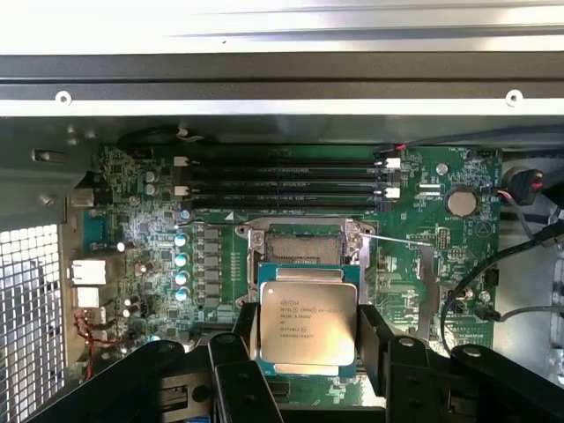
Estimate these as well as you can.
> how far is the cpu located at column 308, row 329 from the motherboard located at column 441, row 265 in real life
16.3 centimeters.
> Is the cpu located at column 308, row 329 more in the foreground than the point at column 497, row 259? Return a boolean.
True
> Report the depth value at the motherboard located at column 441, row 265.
26.1 centimeters.
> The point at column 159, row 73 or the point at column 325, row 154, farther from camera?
The point at column 325, row 154.
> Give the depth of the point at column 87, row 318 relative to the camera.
25.5 centimeters.
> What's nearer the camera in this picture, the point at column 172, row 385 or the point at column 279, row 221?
The point at column 172, row 385.
